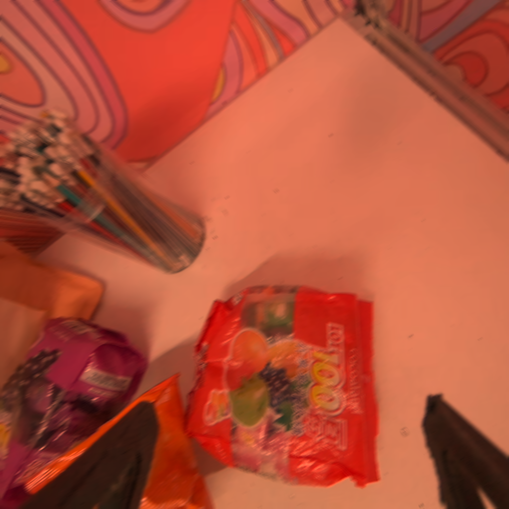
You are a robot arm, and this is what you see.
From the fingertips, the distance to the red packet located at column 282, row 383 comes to 142 mm.
